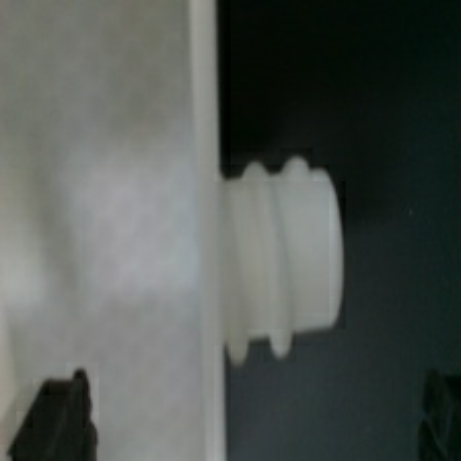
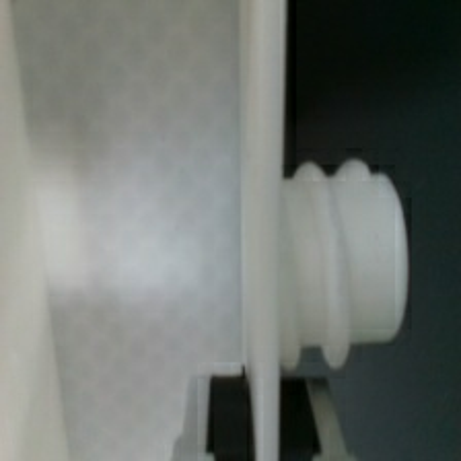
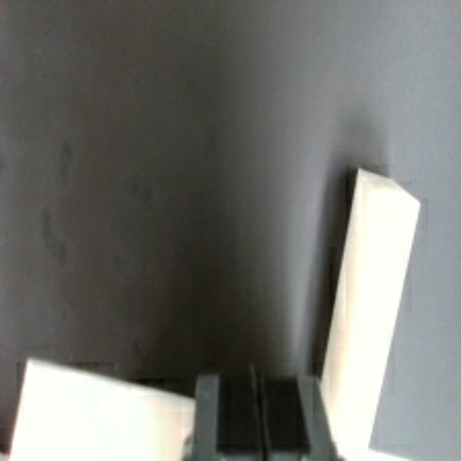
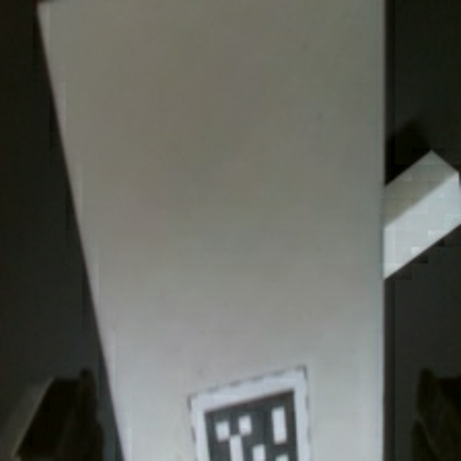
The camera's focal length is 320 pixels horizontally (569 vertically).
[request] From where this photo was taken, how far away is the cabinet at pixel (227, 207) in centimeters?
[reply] 6.0 cm.
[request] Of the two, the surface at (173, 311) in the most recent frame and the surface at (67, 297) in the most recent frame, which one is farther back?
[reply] The surface at (67, 297) in the most recent frame.
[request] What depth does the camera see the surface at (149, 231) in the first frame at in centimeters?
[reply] 10.0 cm.
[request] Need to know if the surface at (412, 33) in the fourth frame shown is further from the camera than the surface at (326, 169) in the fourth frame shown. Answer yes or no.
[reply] Yes.
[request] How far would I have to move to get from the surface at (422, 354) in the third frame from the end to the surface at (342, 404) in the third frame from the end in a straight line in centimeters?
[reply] 3.3 cm.
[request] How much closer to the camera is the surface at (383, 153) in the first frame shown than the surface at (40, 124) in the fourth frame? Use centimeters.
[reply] 11.5 cm.
